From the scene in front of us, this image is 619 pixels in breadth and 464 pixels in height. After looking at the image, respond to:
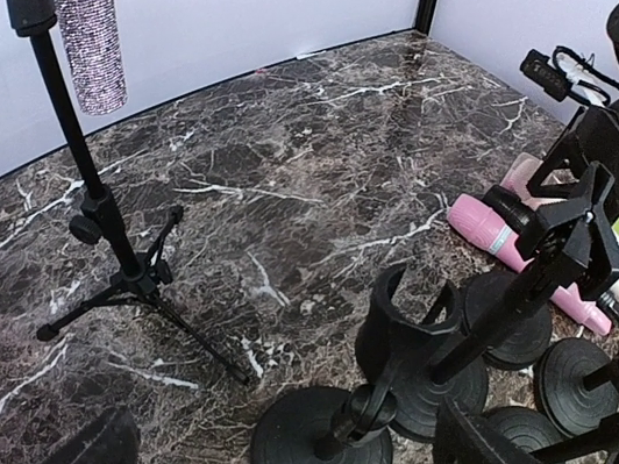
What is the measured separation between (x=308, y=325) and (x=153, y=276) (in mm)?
144

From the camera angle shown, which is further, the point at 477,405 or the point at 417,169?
the point at 417,169

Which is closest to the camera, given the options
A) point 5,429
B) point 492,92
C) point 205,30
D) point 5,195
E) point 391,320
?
point 391,320

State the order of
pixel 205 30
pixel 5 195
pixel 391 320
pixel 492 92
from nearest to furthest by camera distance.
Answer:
pixel 391 320 → pixel 5 195 → pixel 205 30 → pixel 492 92

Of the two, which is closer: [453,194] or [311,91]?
[453,194]

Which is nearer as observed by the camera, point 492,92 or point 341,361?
point 341,361

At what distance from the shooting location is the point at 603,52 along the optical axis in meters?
0.55

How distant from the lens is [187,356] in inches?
12.79

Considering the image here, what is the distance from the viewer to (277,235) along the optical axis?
0.41 metres

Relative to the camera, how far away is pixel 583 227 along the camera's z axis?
0.503 feet

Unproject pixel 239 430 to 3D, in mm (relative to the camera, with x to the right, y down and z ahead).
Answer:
(-54, 160, 291)

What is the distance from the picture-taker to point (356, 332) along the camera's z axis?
0.36 m

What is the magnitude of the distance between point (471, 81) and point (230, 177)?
19.54 inches

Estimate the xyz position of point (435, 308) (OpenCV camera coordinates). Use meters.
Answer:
(0.058, 0.035, 0.176)

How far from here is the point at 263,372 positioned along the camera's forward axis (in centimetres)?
32.5

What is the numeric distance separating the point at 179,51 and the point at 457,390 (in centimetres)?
55.7

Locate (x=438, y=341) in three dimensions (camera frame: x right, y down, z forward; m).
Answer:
(0.054, 0.045, 0.156)

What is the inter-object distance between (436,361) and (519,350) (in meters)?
0.09

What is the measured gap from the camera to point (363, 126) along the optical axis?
543 millimetres

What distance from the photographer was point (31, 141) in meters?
0.45

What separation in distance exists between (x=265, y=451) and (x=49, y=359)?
0.21 m

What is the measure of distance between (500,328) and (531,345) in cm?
17.0

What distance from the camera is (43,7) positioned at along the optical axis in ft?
0.41
